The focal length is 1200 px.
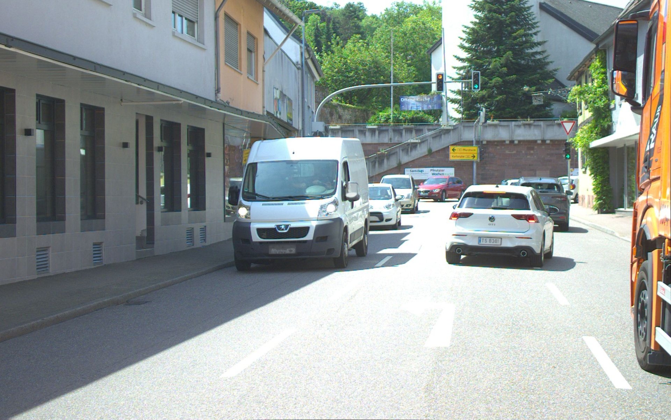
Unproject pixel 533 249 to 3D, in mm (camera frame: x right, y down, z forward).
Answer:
(3435, 749, 20587)

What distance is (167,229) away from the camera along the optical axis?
79.8ft

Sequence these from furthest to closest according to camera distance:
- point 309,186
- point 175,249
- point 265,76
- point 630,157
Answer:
1. point 630,157
2. point 265,76
3. point 175,249
4. point 309,186

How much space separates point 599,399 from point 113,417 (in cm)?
343

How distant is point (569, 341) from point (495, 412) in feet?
12.9

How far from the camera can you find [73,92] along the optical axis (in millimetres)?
19607

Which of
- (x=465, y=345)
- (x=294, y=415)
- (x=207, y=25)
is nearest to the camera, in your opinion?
(x=294, y=415)

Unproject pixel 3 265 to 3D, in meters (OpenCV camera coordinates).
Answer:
(-4.69, 0.84, 17.04)

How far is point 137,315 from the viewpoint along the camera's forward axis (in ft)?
48.6

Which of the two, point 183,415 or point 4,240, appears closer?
point 183,415

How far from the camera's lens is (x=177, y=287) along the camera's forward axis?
1857cm

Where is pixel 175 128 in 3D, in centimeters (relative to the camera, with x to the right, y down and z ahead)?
(-337, -164, 2559)

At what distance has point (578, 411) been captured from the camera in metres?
8.00

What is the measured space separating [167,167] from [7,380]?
14.6 m

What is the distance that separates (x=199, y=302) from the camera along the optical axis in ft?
53.0

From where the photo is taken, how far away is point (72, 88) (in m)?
19.5

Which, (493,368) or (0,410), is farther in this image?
(493,368)

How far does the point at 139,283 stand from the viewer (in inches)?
717

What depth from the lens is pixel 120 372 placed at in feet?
33.3

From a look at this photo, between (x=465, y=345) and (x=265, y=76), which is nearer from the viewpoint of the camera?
(x=465, y=345)

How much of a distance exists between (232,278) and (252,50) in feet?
46.2

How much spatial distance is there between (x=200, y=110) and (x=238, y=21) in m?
7.24

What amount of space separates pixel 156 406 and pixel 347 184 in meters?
14.8
